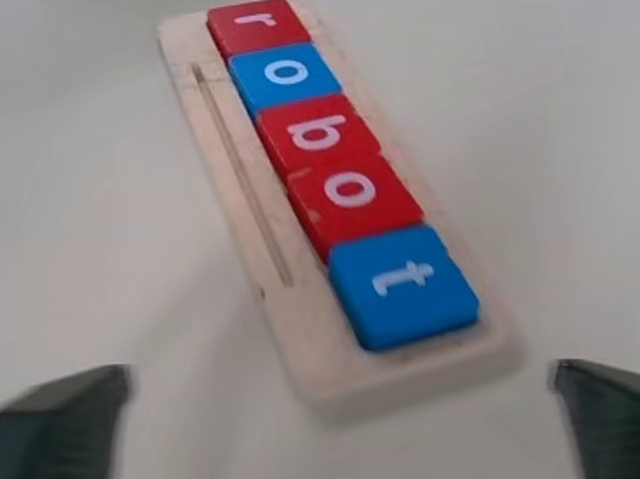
Input: Is the blue block at (398, 284)'s width under 0.55 inches? True or false?
Output: False
Input: Need depth of the blue block at (398, 284) from the camera. Roughly is fine.
Output: 7 inches
